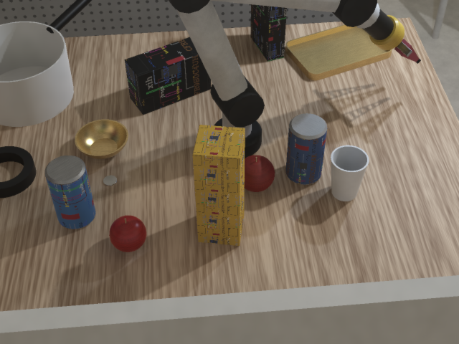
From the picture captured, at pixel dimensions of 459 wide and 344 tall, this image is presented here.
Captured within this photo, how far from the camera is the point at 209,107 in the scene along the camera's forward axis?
142.3cm

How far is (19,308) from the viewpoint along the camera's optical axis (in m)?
1.093

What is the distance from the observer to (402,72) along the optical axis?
1497mm

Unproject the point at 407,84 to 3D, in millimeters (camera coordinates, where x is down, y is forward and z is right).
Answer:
(-185, 1468, 374)

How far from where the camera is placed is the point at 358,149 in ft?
3.977

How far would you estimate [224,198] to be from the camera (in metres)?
1.092

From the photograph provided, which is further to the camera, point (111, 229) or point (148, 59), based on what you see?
point (148, 59)

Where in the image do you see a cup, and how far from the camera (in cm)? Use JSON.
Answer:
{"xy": [345, 179], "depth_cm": 119.2}

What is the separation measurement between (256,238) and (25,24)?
677 mm

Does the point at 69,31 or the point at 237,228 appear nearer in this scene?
the point at 237,228

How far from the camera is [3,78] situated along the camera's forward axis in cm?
148.7

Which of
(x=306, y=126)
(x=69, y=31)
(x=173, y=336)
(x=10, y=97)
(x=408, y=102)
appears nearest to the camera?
(x=173, y=336)

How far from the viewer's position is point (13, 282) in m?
1.128

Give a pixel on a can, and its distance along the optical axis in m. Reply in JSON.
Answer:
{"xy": [305, 148], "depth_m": 1.200}

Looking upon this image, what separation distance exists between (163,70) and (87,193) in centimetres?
32.5

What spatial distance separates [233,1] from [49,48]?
543 millimetres

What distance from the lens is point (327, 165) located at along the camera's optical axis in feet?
4.278

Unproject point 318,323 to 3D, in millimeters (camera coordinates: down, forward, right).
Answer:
(125, 576, 73)

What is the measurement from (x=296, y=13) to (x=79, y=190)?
1.071 meters
